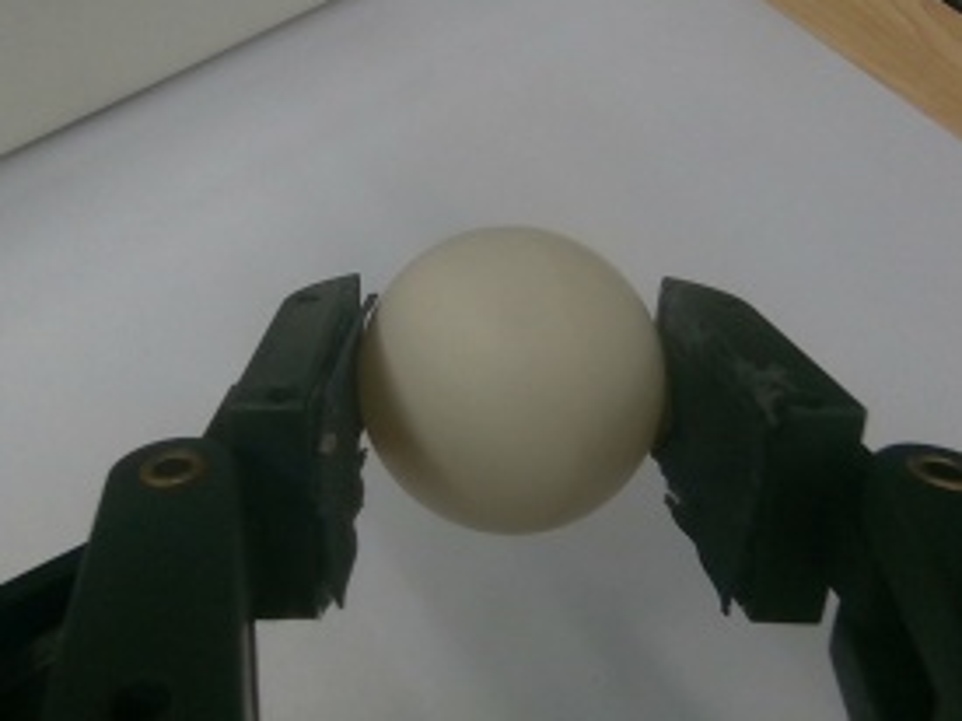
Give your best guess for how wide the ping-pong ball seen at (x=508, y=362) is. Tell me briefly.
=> 0.037 m or so.
